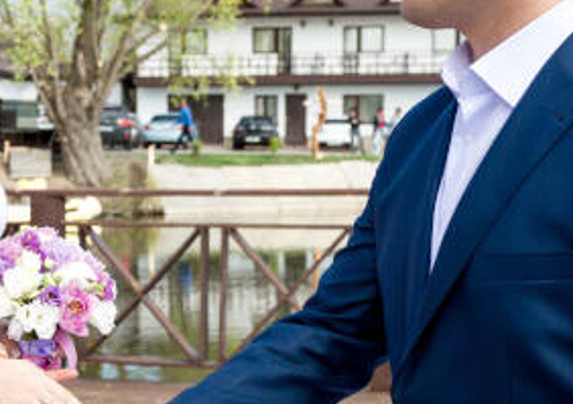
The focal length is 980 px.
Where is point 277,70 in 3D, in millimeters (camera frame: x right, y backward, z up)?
(-433, -44779, 6029)

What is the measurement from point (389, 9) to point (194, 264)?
2899 cm

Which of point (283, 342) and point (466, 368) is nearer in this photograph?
point (466, 368)

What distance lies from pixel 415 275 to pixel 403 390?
19 centimetres

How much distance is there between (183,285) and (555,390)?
14.6 m

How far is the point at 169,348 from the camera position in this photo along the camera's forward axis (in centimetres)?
1077

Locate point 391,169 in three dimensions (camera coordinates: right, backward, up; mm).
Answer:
(204, -1965, 65)

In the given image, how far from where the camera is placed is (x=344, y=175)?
30365 mm

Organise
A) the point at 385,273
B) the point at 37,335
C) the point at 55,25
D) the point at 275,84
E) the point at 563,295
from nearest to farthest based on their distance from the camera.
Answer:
the point at 563,295 → the point at 385,273 → the point at 37,335 → the point at 55,25 → the point at 275,84

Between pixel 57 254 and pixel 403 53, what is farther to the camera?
pixel 403 53

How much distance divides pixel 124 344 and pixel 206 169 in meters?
17.1

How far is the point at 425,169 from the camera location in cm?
180

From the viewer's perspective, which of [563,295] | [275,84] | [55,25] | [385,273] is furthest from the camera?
[275,84]

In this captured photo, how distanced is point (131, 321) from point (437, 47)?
1390 inches

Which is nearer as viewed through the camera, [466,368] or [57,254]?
[466,368]

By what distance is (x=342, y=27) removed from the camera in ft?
148

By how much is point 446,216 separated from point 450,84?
252 mm

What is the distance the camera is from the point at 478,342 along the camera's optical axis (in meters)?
1.52

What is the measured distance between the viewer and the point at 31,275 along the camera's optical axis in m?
2.50

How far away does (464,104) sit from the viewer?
1.77m

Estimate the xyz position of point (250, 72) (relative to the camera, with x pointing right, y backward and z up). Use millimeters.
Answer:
(-1636, -44798, 5955)

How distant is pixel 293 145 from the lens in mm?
45125

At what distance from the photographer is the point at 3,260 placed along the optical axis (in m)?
2.56
